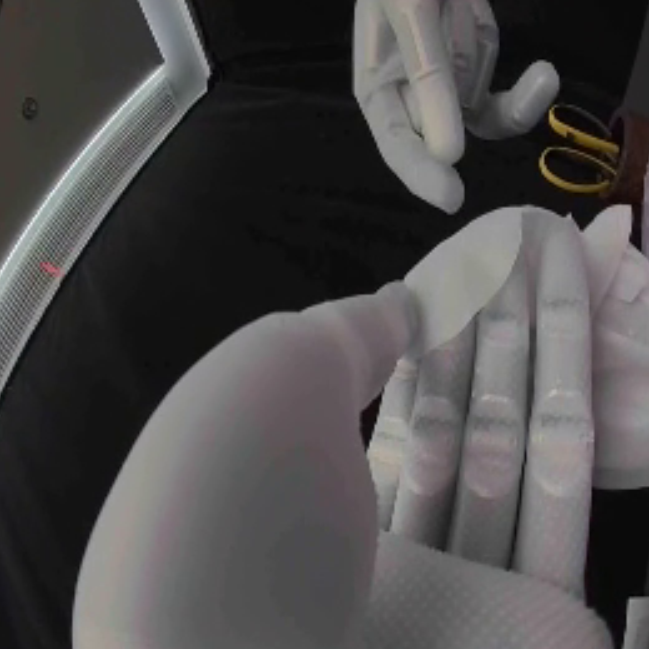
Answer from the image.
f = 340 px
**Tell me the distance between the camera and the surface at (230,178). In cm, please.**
about 111.3cm

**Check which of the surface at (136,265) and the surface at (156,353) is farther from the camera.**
the surface at (136,265)

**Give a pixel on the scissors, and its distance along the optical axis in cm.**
(582,146), 28.9cm

